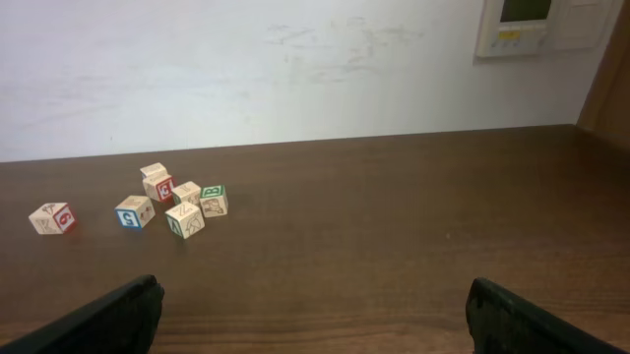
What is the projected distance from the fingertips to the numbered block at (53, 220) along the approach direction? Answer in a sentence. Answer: That'd be 10.4 inches.
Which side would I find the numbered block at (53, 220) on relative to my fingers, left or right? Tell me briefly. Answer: Left, I think.
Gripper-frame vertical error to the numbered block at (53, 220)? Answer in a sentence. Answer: You'd move 5.7 inches down.
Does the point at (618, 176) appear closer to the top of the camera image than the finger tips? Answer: Yes.
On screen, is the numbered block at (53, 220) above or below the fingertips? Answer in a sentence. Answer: In the photo, the numbered block at (53, 220) is above the fingertips.
